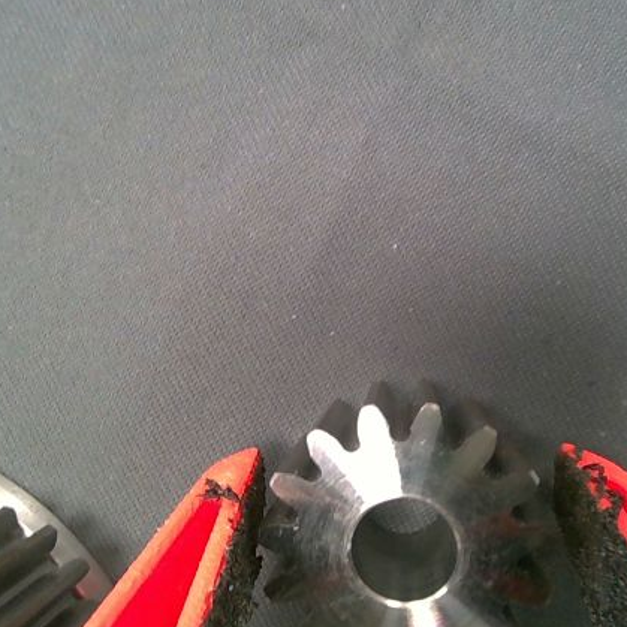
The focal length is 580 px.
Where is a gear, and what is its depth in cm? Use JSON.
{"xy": [403, 539], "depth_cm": 9.3}
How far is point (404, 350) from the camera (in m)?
0.10
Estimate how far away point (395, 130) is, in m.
0.10
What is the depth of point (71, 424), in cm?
10.7
